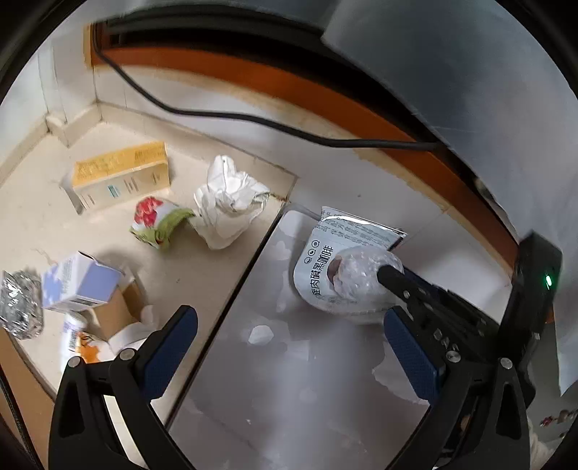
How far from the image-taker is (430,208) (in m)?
0.205

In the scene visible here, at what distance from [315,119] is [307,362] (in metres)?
0.221

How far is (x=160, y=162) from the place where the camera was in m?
0.182

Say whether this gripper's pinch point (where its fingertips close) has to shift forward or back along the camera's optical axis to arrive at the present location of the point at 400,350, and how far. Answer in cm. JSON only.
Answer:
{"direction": "back", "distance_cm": 5.1}

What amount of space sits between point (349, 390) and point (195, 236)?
20.6 centimetres

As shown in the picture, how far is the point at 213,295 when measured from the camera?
0.181 m

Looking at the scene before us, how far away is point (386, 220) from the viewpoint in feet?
0.812

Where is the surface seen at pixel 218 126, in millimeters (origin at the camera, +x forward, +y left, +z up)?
(229, 83, 141)

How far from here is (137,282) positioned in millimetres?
163

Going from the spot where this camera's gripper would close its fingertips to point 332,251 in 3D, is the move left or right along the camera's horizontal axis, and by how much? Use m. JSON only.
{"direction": "right", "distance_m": 0.041}

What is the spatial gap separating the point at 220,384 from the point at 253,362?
0.111 ft

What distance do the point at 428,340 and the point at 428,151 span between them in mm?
166

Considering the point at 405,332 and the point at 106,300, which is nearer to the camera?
the point at 405,332

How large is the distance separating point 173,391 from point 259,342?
0.086 m

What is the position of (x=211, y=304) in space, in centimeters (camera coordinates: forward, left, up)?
(17.6, 6.5, -5.1)

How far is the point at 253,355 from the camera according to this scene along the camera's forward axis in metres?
0.167

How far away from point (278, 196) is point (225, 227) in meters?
0.078

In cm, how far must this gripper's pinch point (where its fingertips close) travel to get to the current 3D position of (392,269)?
9.1

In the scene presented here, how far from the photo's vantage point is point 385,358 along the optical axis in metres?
0.193

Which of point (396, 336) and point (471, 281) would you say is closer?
point (396, 336)

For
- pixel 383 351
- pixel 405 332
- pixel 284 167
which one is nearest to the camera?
pixel 405 332

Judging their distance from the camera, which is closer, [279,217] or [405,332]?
[405,332]

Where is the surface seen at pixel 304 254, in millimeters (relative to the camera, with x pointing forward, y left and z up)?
(210, -15, -9)

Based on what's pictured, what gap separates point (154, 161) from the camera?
0.176 metres

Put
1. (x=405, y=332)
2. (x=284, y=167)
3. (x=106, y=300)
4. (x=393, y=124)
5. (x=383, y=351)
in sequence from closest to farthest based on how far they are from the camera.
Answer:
(x=405, y=332) < (x=106, y=300) < (x=393, y=124) < (x=383, y=351) < (x=284, y=167)

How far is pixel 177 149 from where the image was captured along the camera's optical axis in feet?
0.818

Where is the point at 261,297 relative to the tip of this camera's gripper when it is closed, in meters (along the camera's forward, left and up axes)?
(0.063, 0.023, -0.012)
